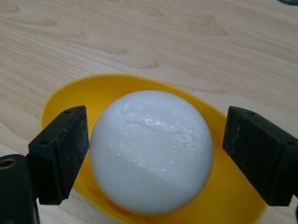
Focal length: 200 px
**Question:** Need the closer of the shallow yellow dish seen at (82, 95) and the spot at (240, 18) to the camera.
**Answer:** Should be the shallow yellow dish seen at (82, 95).

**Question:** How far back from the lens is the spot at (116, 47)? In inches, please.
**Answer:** The spot at (116, 47) sits about 7.8 inches away.

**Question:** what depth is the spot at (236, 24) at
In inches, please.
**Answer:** About 8.2 inches.

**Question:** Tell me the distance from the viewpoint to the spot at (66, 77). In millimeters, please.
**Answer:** About 184 millimeters from the camera.

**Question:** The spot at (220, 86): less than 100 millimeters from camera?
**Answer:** No.

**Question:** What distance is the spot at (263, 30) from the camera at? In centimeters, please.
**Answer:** About 20.7 centimeters from the camera.

